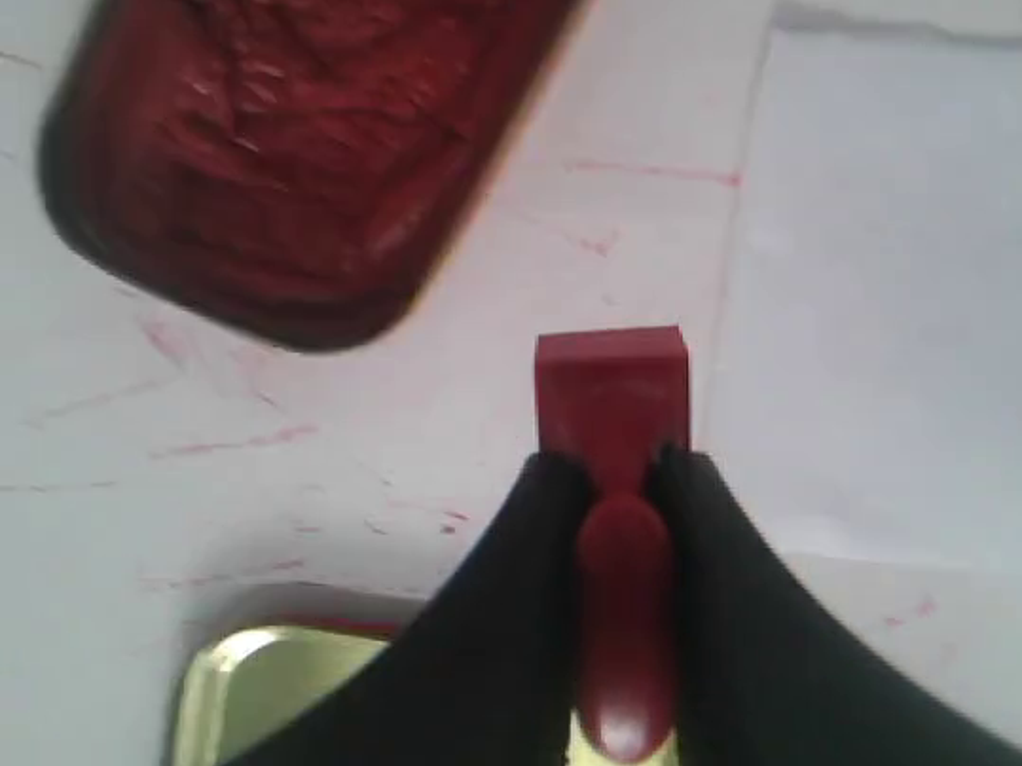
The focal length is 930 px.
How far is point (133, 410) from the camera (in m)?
0.226
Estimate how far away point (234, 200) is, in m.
0.204
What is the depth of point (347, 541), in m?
0.235
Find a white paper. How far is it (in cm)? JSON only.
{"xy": [975, 234], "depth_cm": 22.1}
